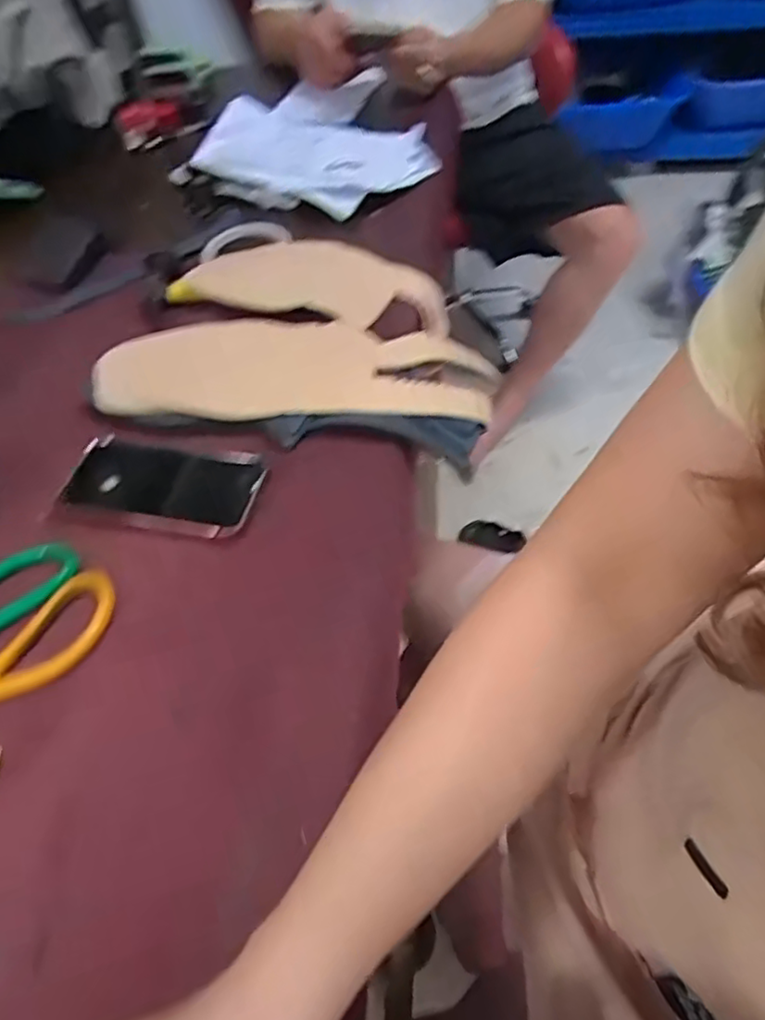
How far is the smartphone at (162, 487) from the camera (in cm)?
48.6
